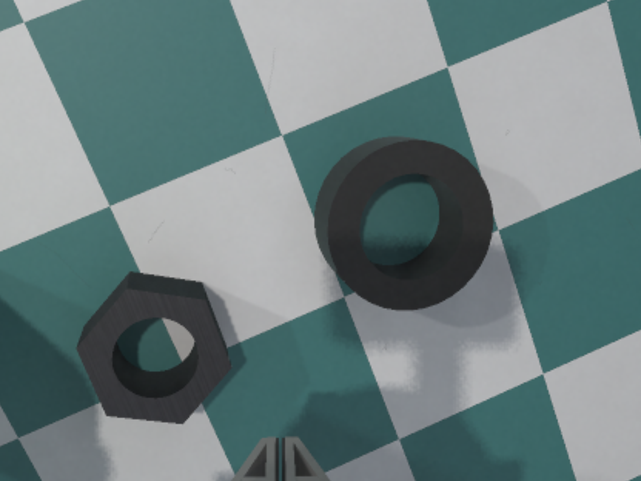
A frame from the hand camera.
If you measured from the camera, would the nut @ (145,386) or the point at (578,410) be closer?
a. the point at (578,410) b. the nut @ (145,386)
Answer: b. the nut @ (145,386)
If you measured from the camera, would the point at (527,412) or the point at (80,299) be closer?
a. the point at (527,412) b. the point at (80,299)
Answer: b. the point at (80,299)
Kindly provide the distance between the point at (590,23) and the nut @ (145,386).
a. 17.9 cm b. 36.3 cm
Answer: a. 17.9 cm
45 cm: is the point at (8,421) farther than that from the camera?
a. Yes b. No
Answer: b. No
In three-dimensional space, how far apart are the point at (80,299) and the point at (578,410)?
a. 10.0 cm b. 5.7 cm c. 17.8 cm d. 31.5 cm
Answer: c. 17.8 cm
